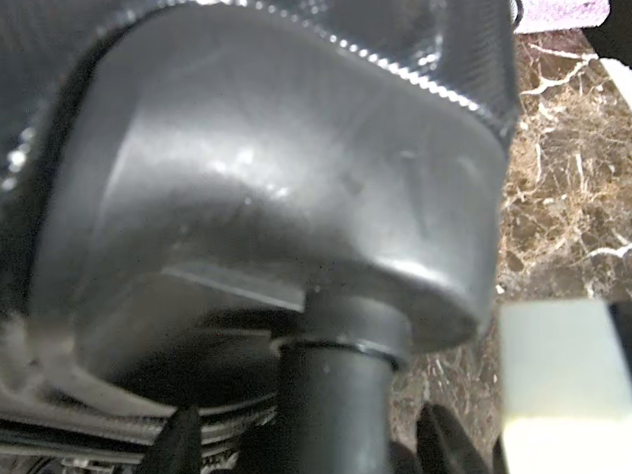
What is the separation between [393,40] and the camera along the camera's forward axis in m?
0.065

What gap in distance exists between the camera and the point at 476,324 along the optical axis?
6.9 centimetres

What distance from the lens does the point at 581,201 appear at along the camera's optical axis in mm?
439

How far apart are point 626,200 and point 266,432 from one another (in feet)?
1.662

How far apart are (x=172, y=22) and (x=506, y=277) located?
359mm

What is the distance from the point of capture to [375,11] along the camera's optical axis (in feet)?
0.210

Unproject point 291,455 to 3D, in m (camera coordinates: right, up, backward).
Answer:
(-0.004, -0.027, -0.067)

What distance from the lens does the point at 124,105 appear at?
51mm

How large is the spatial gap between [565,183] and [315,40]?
0.444 m

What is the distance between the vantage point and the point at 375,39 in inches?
2.51

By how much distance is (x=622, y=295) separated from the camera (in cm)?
41.7

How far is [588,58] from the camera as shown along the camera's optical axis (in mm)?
536

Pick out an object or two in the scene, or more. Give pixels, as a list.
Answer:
- corner caster [333,450]

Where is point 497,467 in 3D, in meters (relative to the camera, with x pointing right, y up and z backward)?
(0.029, -0.034, -0.082)
